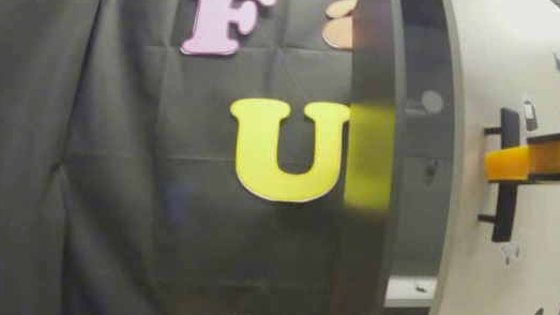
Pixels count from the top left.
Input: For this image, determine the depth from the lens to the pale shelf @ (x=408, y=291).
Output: 16.7 in.
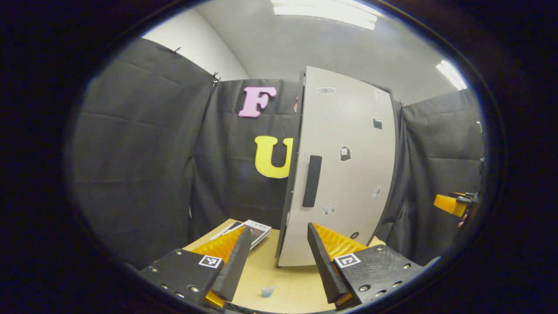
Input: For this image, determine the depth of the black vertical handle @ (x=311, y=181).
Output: 14.6 in.
